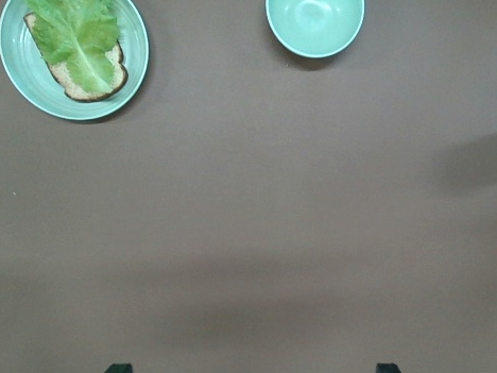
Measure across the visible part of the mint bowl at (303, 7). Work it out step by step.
Physical span ≈ 13.6 cm
Endpoints: (266, 7), (363, 7)
Span in pixels = 363 − 266 = 97 px
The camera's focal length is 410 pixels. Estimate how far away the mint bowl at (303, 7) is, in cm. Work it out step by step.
Distance = focal length × physical span / span in pixels = 410 × 13.6 / 97 = 57.5 cm
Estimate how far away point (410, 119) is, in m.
0.638
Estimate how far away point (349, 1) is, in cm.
57.6
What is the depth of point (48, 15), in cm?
54.2
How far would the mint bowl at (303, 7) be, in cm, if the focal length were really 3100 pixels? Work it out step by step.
Distance = focal length × physical span / span in pixels = 3100 × 13.6 / 97 = 434.6 cm
